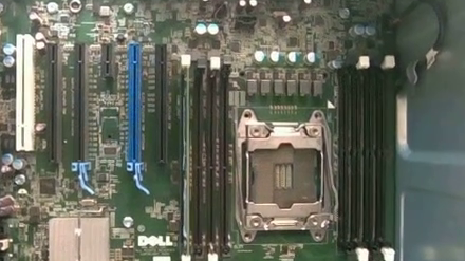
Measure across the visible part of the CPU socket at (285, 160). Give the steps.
Real size ≈ 8.5 cm
Edges: (285, 122), (285, 230)
Size in the image = 230 − 122 = 108 px
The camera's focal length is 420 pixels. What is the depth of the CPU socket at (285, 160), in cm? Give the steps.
Depth = focal length × real size ÷ size in the image = 420 × 8.5 ÷ 108 = 33.1 cm
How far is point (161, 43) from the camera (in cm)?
32.3
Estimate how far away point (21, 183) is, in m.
0.319
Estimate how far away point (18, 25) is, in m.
0.320
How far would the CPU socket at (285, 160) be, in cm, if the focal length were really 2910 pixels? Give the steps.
Depth = focal length × real size ÷ size in the image = 2910 × 8.5 ÷ 108 = 229.0 cm
